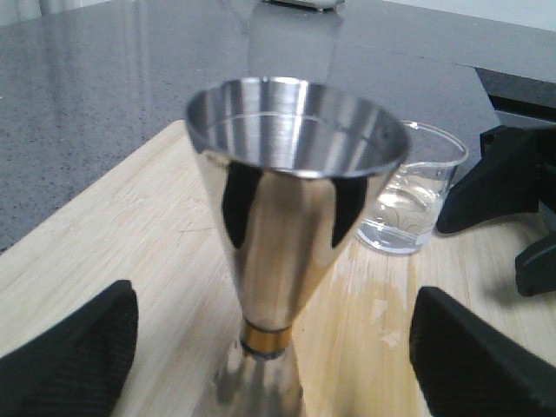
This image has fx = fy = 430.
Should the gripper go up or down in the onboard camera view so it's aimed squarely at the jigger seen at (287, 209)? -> Up.
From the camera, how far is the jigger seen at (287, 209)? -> 7.6 centimetres.
